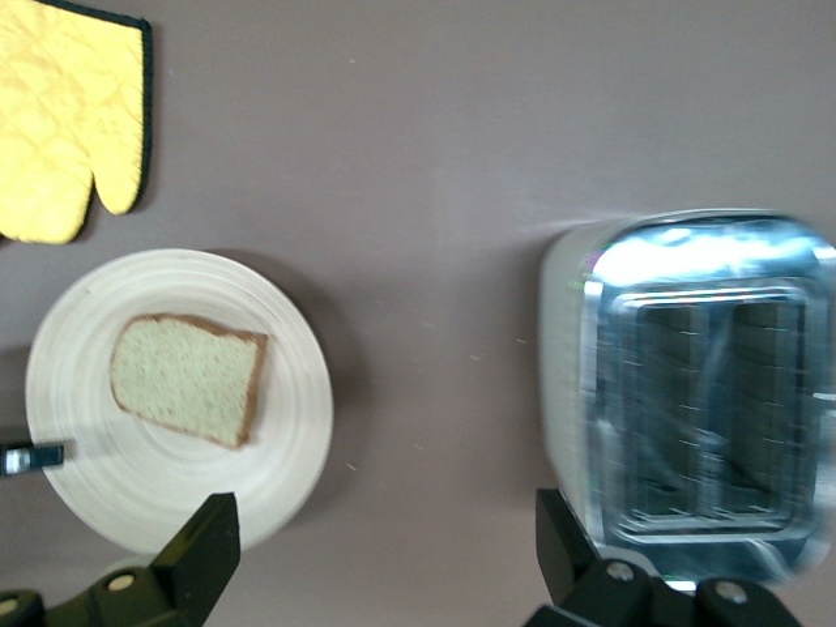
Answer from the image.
Left/right offset of the bread near (184, 371) with respect to the end effector?
=> Left 8.6 inches.
Along the gripper's forward direction, how far do the fingertips have left to the bread near (184, 371)?
=> 13.1 inches.
